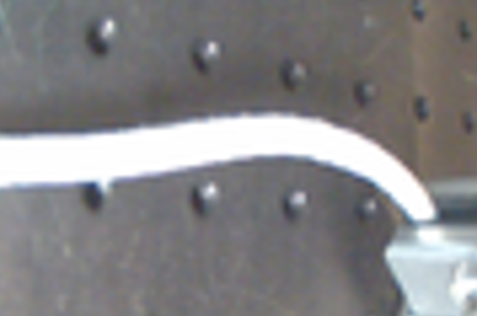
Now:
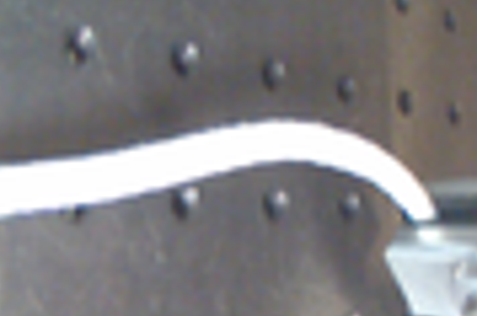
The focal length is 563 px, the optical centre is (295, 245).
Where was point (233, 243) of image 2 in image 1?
[153, 239]
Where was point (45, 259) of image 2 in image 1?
out of view
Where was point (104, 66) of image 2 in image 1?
[12, 43]
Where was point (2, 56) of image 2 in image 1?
out of view
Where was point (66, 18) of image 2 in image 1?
out of view
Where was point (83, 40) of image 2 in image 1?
out of view
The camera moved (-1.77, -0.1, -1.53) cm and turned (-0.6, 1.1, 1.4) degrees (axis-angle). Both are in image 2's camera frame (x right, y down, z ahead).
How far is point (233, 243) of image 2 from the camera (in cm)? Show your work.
In image 1: (153, 239)
Lens distortion: small
Without the rotation = (153, 239) rotated by (0.6, -1.1, -1.4) degrees = (141, 237)
Parallax in x = 141 - 233 = -92 px
Pixels from centre = 141 - 295 = -154 px
Depth = (focal length * move right - pixels from centre * move ahead) / parallax = (563 * (-1.77) - (-154) * (-1.53)) / (-92) = (-996.51 - 235.62) / (-92) = -1232.13 / (-92) = 13.4 cm
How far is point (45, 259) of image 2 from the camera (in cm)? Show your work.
In image 1: out of view, so can't triangulate
Depth by eye ~ 10.6 cm
